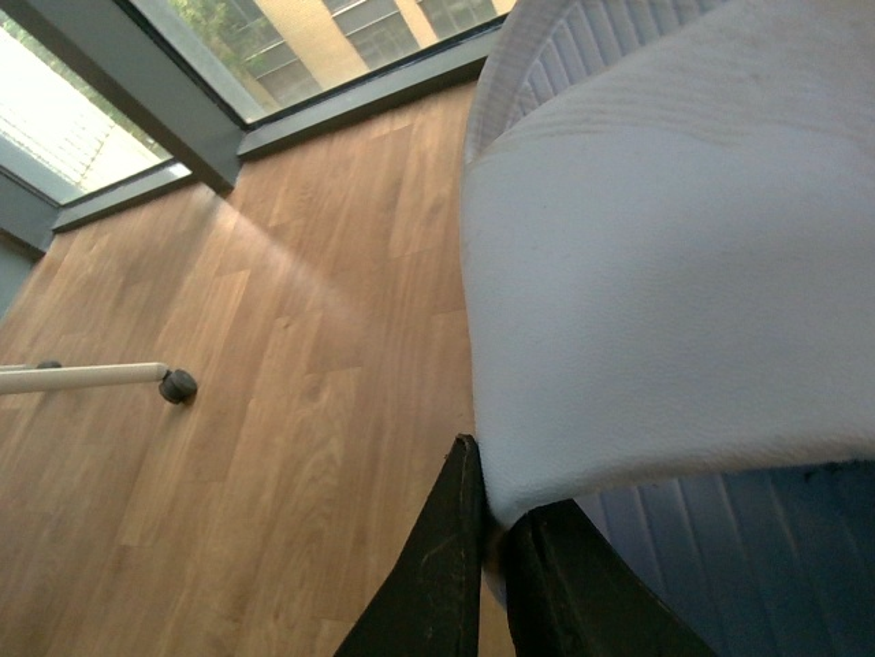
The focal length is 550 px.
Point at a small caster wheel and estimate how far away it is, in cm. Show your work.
Pixel: (178, 386)
Endpoints: (165, 375), (189, 399)
Apparent size = √((189 - 165)² + (399 - 375)²) = 34 px
Actual size ≈ 6.0 cm
Distance from the camera = focal length × actual size / apparent size = 550 × 6.0 / 34 = 97.1 cm
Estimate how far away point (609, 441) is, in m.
0.070
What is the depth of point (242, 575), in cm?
71.5
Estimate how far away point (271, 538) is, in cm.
72.2
